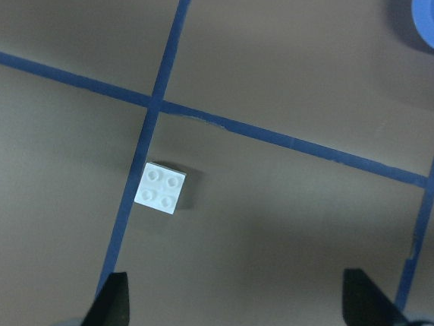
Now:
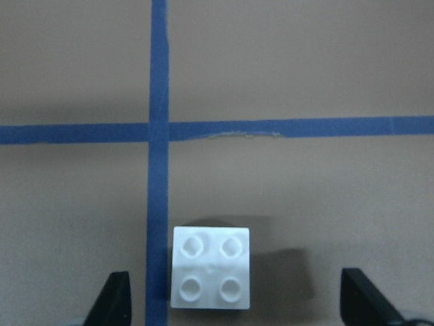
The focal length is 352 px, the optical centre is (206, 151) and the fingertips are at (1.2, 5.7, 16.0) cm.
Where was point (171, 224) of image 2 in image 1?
[147, 159]
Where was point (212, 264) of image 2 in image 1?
[160, 188]
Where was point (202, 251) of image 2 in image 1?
[157, 179]
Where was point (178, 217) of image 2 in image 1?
[152, 156]
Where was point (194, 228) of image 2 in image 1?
[157, 166]
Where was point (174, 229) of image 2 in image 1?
[146, 163]
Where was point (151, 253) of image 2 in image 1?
[132, 171]
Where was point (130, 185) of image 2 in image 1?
[130, 129]
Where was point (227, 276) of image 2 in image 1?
[166, 195]
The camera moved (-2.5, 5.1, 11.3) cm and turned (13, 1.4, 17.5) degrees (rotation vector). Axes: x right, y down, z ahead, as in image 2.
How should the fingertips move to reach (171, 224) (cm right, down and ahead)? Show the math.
Same point in image 1: (147, 159)
Lens distortion: small
Without the rotation = (147, 159) rotated by (-13, -1.4, -17.5) degrees = (154, 259)
Parallax in y = 259 - 224 = 35 px
Pixels from centre = 259 - 151 = 108 px
Depth = (focal length * move down - pixels from centre * move ahead) / parallax = (352 * 5.1 - 108 * 11.3) / 35 = (1795.2 - 1220.4) / 35 = 574.8 / 35 = 16.4 cm
Right of the camera = (x - centre x) * depth / focal length = (171 - 206) * 16.4 / 352 = -1.6 cm
Down from the camera = (y - centre y) * depth / focal length = (224 - 151) * 16.4 / 352 = 3.4 cm
Offset = (right, down, depth) - fingertips = (-1.6, 3.4, 16.4) - (1.2, 5.7, 16.0) = (-2.8, -2.3, 0.4) cm
Would closing now pinch that exact spot? no
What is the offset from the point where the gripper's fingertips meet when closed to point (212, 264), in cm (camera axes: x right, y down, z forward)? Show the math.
Same point in image 1: (160, 188)
Lens distortion: small
Without the rotation = (160, 188) rotated by (-13, -1.4, -17.5) degrees = (175, 286)
Parallax in x = 175 - 212 = -37 px
Pixels from centre = 175 - 206 = -31 px
Depth = (focal length * move right - pixels from centre * move ahead) / parallax = (352 * (-2.5) - (-31) * 11.3) / (-37) = (-880 - (-350.3)) / (-37) = -529.7 / (-37) = 14.3 cm
Right of the camera = (x - centre x) * depth / focal length = (212 - 206) * 14.3 / 352 = 0.2 cm
Down from the camera = (y - centre y) * depth / focal length = (264 - 151) * 14.3 / 352 = 4.6 cm
Offset = (right, down, depth) - fingertips = (0.2, 4.6, 14.3) - (1.2, 5.7, 16.0) = (-1.0, -1.1, -1.7) cm
Would closing now pinch that exact spot? maybe
